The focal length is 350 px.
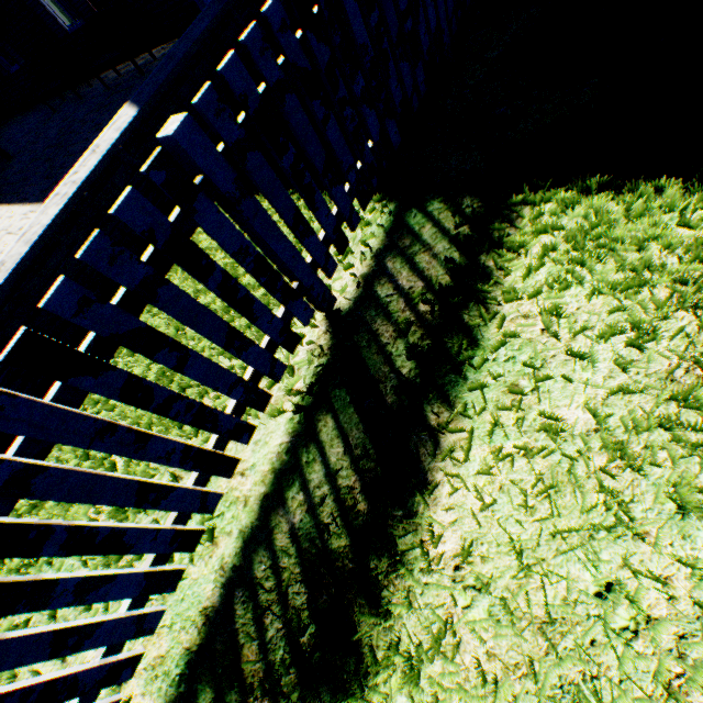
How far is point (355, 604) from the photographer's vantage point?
5.45ft

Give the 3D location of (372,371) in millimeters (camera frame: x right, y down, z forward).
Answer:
(132, 125, 2170)

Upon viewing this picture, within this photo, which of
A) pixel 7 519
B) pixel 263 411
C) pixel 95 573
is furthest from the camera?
pixel 263 411

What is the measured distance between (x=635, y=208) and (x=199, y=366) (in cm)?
237

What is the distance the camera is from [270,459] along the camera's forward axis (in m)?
2.20

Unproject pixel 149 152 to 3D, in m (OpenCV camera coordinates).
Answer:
(-2.35, -2.32, 4.09)

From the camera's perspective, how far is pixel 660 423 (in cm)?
145

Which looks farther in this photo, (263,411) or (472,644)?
(263,411)

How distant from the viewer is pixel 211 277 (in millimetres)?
1681

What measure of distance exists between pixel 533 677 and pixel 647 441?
1010 mm

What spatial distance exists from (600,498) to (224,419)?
5.91 feet

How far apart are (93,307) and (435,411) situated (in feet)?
5.27

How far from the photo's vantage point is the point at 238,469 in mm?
2271

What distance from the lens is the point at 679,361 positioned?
154 cm

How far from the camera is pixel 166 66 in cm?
409

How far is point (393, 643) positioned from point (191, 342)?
8.47 feet

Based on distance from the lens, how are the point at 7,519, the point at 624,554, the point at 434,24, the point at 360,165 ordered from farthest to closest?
1. the point at 434,24
2. the point at 360,165
3. the point at 624,554
4. the point at 7,519

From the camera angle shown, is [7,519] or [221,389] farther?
[221,389]

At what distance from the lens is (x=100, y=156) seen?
3.71m

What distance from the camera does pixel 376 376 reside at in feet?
7.04

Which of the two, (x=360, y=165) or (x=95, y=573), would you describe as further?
(x=360, y=165)

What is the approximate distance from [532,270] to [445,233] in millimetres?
667

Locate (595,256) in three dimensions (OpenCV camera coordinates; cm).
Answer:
(129, -50, 185)
